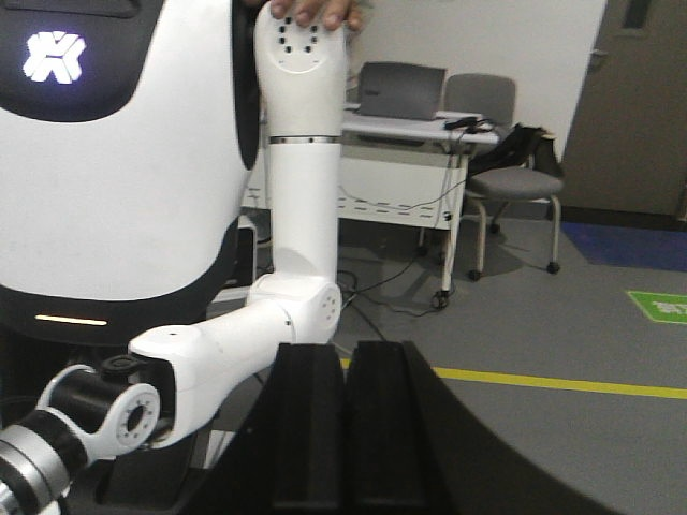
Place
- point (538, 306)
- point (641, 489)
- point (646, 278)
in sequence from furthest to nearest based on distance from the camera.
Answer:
point (646, 278) > point (538, 306) > point (641, 489)

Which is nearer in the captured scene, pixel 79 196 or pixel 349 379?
pixel 349 379

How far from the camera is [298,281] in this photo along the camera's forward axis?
24.90 inches

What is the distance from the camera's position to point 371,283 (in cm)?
265.6

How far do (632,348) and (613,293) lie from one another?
0.548 metres

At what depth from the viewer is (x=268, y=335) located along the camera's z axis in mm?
565

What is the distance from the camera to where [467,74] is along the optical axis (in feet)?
9.861

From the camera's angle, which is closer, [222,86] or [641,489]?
[222,86]

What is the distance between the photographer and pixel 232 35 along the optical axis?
561 millimetres

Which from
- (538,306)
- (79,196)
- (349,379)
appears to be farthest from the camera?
(538,306)

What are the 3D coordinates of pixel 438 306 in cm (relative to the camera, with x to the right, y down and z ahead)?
(44.6, 30.9, 246.7)

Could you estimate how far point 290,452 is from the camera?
0.083m

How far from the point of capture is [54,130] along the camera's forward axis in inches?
20.45

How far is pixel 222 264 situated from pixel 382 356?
1.941ft

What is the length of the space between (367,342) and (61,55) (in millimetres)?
519

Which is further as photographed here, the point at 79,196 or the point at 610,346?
the point at 610,346

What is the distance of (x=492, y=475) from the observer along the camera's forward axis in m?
0.073

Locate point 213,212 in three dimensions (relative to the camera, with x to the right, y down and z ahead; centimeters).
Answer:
(-14.9, -3.1, 61.3)

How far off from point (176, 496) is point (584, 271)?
268.8 cm

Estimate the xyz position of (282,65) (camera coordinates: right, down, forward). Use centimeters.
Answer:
(-6.4, -18.8, 57.4)

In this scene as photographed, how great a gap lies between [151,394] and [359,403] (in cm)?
37.4

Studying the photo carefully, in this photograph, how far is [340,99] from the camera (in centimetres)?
61.0

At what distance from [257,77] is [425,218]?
5.905 ft
